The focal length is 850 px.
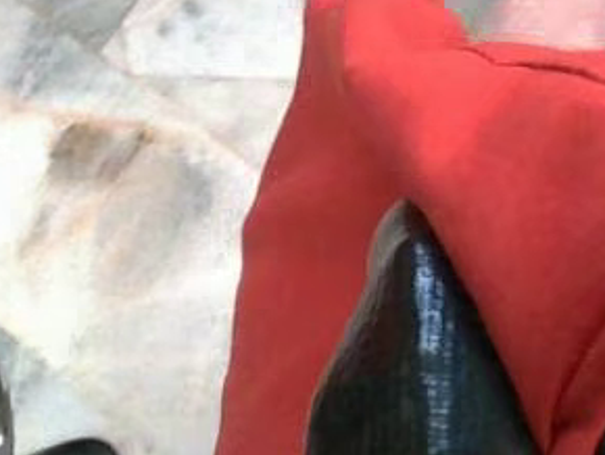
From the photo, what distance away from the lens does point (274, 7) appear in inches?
45.24

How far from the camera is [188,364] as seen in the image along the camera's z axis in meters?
0.890

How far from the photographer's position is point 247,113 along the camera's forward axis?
1.059 m

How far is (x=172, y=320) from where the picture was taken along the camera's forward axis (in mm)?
917

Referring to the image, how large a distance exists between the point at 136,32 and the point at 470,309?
1111 millimetres

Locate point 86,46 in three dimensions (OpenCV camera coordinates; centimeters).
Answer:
(-26.5, -22.4, 110.9)

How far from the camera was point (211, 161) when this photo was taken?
1.022 metres

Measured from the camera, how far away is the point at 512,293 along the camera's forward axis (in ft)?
0.198

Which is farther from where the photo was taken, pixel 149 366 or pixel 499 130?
pixel 149 366

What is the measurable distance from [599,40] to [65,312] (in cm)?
60.0

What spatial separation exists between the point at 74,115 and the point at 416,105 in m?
1.026

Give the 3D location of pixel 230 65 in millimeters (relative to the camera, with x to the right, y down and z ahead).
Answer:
(-88, -203, 1098)

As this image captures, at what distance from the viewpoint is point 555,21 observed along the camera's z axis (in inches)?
29.88

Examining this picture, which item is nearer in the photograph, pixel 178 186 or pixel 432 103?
pixel 432 103

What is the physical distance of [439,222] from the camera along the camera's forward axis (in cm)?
6.8

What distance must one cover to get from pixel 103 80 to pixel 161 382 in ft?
1.331

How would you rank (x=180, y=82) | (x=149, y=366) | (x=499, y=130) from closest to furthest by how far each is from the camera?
(x=499, y=130) → (x=149, y=366) → (x=180, y=82)
